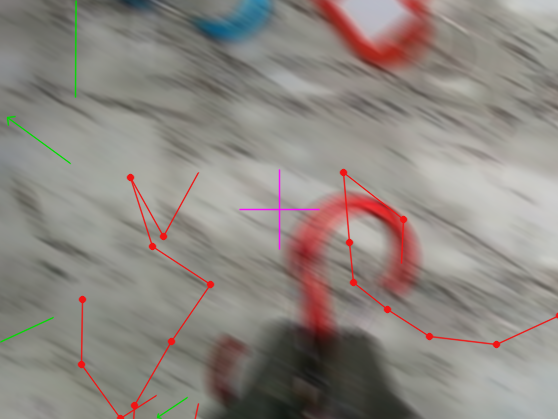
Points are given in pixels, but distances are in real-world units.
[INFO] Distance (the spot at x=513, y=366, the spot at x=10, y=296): 132 mm
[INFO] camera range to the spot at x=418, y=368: 197 mm
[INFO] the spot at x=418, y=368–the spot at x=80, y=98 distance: 115 mm
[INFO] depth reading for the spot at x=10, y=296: 212 mm
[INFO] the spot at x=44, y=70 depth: 220 mm
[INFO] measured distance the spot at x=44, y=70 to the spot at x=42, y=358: 77 mm
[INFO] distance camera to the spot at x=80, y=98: 218 mm
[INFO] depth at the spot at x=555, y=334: 194 mm
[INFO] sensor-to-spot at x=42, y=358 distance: 209 mm
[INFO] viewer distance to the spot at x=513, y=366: 194 mm
